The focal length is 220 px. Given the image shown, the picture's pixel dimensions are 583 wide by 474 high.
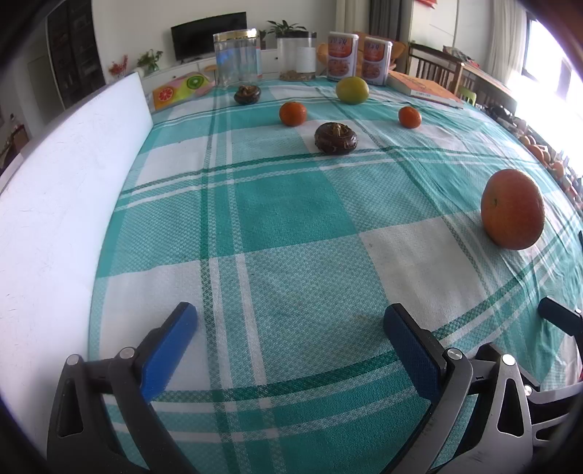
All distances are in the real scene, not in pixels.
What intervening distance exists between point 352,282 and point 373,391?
0.204 feet

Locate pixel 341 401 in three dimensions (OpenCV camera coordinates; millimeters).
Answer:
(25, 76, 85)

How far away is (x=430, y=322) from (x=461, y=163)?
226mm

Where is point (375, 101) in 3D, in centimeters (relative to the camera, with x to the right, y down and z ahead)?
(15.0, -24.2, 31.6)

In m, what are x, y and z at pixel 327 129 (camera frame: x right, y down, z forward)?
(0.037, -0.105, 0.191)

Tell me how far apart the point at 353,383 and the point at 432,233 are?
11.8cm

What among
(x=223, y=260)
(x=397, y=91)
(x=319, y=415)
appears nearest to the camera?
(x=319, y=415)

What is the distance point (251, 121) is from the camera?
250mm

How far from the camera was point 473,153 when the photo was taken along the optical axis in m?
0.234

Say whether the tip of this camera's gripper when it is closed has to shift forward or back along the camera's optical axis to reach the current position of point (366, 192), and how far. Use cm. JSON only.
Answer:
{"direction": "forward", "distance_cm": 3.6}

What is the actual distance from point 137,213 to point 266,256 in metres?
0.122

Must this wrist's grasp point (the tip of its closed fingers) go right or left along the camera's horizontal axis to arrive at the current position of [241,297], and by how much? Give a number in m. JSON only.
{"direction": "left", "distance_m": 0.026}

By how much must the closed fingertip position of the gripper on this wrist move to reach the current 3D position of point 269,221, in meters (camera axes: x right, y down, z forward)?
(-0.013, -0.048, 0.019)

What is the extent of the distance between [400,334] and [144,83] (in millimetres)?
3045

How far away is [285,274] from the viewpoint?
12.7cm

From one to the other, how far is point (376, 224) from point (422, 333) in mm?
87

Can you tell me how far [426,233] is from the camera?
142mm

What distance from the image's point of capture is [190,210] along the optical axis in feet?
0.519

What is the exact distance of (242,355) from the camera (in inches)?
3.92

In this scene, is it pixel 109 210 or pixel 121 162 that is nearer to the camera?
pixel 109 210

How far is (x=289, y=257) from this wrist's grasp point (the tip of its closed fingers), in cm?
2.5

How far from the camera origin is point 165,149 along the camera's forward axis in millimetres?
221

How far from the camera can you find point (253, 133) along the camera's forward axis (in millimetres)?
228

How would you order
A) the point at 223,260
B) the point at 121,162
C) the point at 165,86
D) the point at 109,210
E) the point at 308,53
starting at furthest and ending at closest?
the point at 308,53 > the point at 165,86 > the point at 121,162 > the point at 109,210 > the point at 223,260

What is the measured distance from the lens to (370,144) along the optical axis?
0.704ft

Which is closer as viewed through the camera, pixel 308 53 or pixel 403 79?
pixel 308 53
